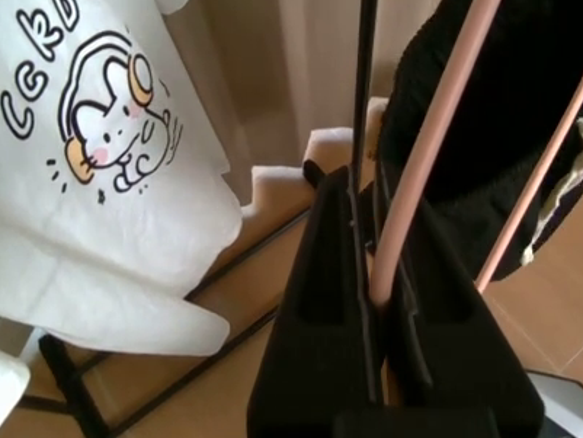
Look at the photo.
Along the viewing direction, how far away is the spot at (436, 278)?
9.4 centimetres.
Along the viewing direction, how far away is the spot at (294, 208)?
128.6 centimetres.
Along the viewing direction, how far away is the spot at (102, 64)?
46.1 centimetres.
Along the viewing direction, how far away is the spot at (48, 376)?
117.3 centimetres.
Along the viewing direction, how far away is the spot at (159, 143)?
58.2 centimetres.
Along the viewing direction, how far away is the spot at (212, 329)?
77.1 centimetres.
